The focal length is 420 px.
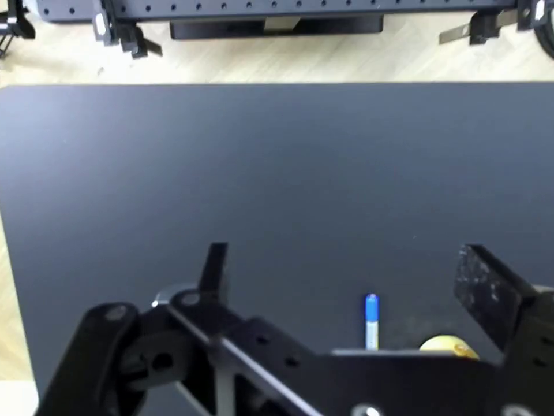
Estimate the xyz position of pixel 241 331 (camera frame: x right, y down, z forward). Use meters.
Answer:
(-0.008, 0.028, 0.094)

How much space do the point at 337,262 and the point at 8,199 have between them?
46.5 centimetres

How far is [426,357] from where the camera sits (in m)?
0.097

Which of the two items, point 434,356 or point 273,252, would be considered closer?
point 434,356

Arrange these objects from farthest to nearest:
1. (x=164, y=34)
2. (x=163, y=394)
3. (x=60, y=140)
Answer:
(x=164, y=34) > (x=163, y=394) > (x=60, y=140)

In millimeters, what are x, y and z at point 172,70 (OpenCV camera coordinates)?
(-329, -432, 1328)

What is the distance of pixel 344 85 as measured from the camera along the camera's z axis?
548mm

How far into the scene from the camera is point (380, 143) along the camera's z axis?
0.570 metres

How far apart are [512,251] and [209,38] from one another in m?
1.012

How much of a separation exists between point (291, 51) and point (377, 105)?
0.857 metres

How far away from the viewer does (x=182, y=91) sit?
0.540 metres

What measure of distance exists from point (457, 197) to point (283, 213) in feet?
0.801

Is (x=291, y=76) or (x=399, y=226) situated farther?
(x=291, y=76)

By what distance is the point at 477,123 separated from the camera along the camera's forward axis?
56.9 cm

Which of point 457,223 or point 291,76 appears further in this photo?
point 291,76

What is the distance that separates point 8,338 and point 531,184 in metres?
1.756

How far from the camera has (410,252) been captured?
618 millimetres

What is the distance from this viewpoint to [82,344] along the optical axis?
0.312 ft

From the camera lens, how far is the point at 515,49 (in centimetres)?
138.0

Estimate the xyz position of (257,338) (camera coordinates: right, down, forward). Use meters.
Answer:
(-0.004, 0.028, 0.092)

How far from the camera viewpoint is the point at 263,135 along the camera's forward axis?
0.560 metres

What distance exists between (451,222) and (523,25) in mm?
278

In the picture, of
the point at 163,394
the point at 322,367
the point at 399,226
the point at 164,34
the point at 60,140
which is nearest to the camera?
the point at 322,367
